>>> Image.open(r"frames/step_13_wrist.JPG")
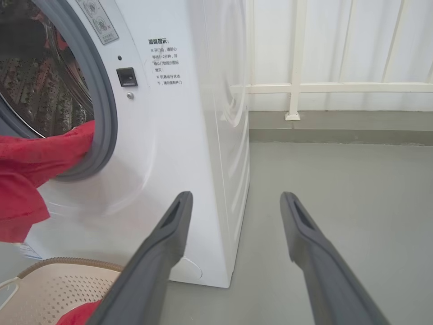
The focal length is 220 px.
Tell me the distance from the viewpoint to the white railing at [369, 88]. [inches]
Looking through the camera, the white railing at [369, 88] is about 39.2 inches away.
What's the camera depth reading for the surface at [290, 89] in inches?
In this image, the depth of the surface at [290, 89] is roughly 42.6 inches.
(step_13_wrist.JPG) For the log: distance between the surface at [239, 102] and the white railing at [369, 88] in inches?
In the real scene, the surface at [239, 102] and the white railing at [369, 88] are separated by 33.1 inches, point to point.
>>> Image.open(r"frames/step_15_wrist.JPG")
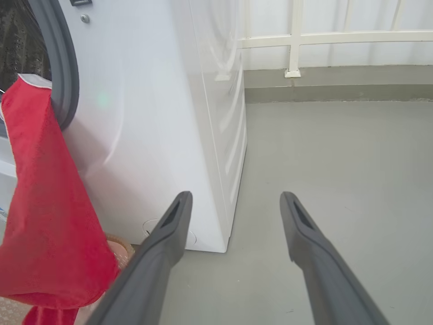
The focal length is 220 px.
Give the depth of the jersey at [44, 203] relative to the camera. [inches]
Looking through the camera, the jersey at [44, 203] is about 11.0 inches away.
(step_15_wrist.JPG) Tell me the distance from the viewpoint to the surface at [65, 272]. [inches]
The surface at [65, 272] is at a depth of 12.0 inches.
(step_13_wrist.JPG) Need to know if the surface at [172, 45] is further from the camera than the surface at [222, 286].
no
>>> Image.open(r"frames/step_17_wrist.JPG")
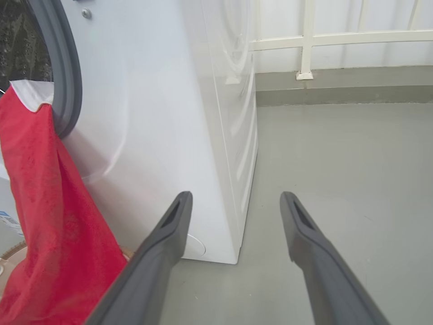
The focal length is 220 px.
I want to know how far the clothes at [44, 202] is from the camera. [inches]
From the viewpoint of this photo, the clothes at [44, 202] are 11.2 inches away.
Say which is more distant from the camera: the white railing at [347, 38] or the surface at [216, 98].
Between the white railing at [347, 38] and the surface at [216, 98], the greater distance from the camera belongs to the white railing at [347, 38].
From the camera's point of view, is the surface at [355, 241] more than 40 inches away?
no
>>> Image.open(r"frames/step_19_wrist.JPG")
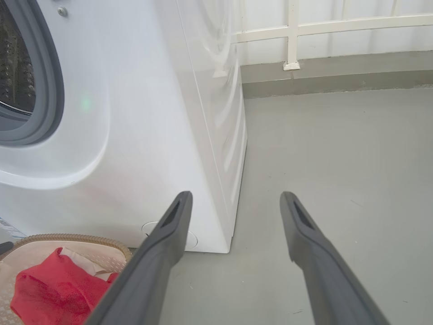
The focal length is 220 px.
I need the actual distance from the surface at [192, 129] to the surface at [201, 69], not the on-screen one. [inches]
A straight line from the surface at [192, 129] to the surface at [201, 69] would be 3.3 inches long.
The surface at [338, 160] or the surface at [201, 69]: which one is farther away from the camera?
Measured from the camera, the farther of the surface at [338, 160] and the surface at [201, 69] is the surface at [338, 160].
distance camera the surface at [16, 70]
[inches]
From where the picture was taken, the surface at [16, 70] is about 22.9 inches away.
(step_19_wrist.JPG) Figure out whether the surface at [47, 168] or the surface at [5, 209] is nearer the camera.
When the surface at [5, 209] and the surface at [47, 168] are compared by distance to the camera, the closer is the surface at [47, 168].
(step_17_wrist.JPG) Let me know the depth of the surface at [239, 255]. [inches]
The surface at [239, 255] has a depth from the camera of 18.2 inches.
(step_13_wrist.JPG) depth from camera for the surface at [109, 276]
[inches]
The surface at [109, 276] sits 17.1 inches from the camera.
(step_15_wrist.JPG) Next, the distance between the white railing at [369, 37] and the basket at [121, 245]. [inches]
The direct distance between the white railing at [369, 37] and the basket at [121, 245] works out to 45.6 inches.
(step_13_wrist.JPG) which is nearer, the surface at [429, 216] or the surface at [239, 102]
Comparing the surface at [429, 216] with the surface at [239, 102], the nearer to the camera is the surface at [239, 102].
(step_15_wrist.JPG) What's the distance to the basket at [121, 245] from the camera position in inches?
The picture puts the basket at [121, 245] at a depth of 14.6 inches.
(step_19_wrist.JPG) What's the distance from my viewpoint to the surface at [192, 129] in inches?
The z-distance from the camera to the surface at [192, 129] is 10.3 inches.
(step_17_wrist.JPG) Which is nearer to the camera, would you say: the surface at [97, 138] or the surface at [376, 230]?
Between the surface at [376, 230] and the surface at [97, 138], the nearer to the camera turns out to be the surface at [97, 138].
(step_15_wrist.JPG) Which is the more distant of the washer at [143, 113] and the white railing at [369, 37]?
Of the pair the washer at [143, 113] and the white railing at [369, 37], the one farther out is the white railing.
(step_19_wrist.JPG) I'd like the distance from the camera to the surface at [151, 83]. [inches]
The distance from the camera to the surface at [151, 83] is 9.1 inches.
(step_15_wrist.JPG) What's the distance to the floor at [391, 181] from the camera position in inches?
The depth at the floor at [391, 181] is 22.4 inches.
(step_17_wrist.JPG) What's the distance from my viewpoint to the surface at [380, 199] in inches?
Relative to the camera, the surface at [380, 199] sits at a depth of 20.2 inches.
